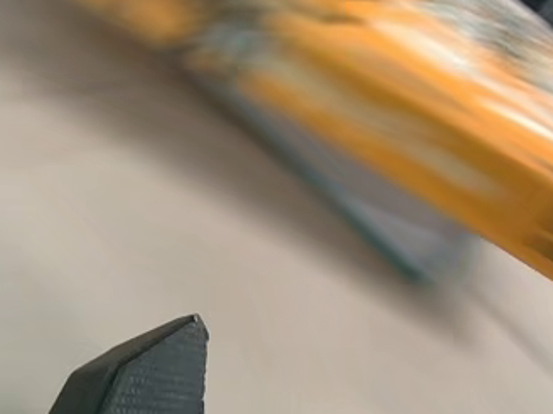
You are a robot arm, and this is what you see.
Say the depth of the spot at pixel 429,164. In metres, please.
Approximately 0.174 metres
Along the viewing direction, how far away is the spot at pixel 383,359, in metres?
Approximately 0.166 metres
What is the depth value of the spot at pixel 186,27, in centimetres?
Approximately 18.0 centimetres
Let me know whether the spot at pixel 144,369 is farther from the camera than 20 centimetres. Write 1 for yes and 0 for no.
0
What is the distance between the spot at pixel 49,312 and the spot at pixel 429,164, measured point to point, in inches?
Approximately 3.9 inches
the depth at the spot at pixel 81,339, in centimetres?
Approximately 12.7 centimetres
